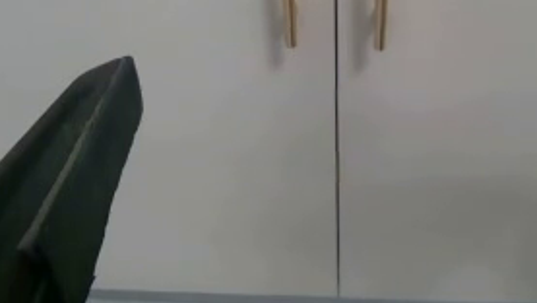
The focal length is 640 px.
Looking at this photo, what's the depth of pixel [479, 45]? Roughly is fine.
Maybe 58 centimeters.

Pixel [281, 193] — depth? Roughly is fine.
Looks like 77 centimeters.

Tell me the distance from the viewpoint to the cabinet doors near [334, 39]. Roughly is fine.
Around 60 centimeters.

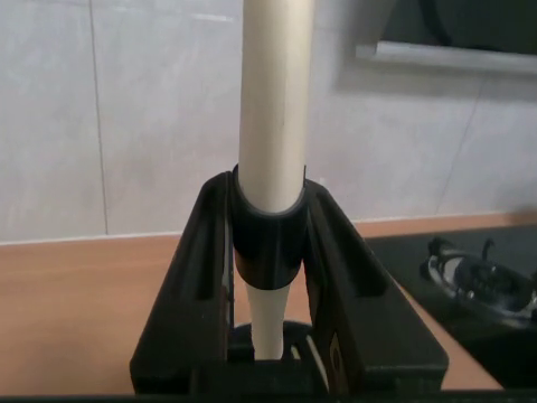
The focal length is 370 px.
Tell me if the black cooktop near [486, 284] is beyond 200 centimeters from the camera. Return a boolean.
False

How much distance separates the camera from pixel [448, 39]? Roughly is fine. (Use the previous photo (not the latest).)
Somewhere near 58 centimeters.

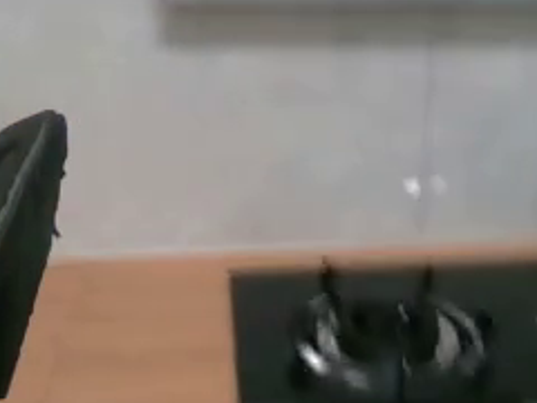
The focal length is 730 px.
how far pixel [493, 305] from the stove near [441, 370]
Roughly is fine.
Around 14 centimeters, point to point.

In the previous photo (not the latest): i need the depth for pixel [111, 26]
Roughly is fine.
Pixel [111, 26] sits about 53 centimeters away.

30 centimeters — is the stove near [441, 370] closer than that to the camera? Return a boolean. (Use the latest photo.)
False

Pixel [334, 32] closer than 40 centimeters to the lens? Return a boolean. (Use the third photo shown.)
False

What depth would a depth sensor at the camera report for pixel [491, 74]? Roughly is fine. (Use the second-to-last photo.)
I'd say 83 centimeters.

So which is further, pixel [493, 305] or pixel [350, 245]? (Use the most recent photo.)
The more distant is pixel [350, 245].

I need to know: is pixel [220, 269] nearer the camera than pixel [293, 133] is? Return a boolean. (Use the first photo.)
False

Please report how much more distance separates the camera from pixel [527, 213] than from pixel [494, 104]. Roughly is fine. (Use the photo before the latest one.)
Something like 22 centimeters.

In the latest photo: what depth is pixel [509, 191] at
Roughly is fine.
I'd estimate 102 centimeters.

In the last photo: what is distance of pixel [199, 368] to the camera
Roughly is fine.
Looks like 72 centimeters.

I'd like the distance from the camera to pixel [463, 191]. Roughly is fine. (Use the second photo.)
It's about 101 centimeters away.

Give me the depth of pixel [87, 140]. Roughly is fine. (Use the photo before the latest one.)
Somewhere near 59 centimeters.

